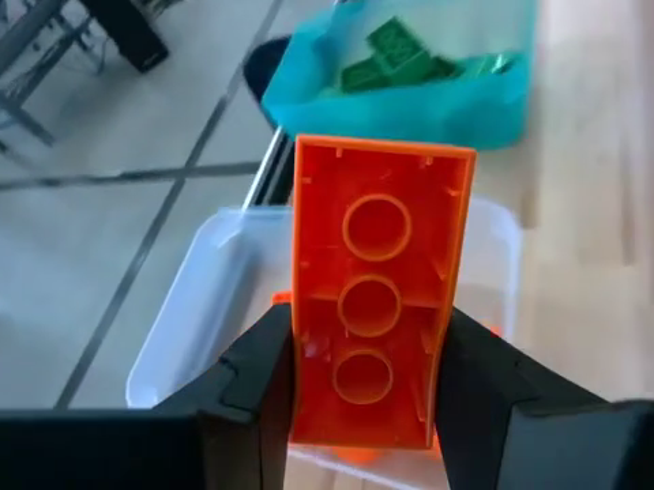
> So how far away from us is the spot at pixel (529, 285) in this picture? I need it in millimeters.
244 millimeters.
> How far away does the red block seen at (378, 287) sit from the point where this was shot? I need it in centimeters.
8.6 centimeters.
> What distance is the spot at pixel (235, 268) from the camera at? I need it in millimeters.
301 millimeters.
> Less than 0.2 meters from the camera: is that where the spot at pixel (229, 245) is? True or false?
False.
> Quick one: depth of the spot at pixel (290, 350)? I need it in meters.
0.087 meters.
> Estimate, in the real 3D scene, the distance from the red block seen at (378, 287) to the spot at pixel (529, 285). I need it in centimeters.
18.8 centimeters.
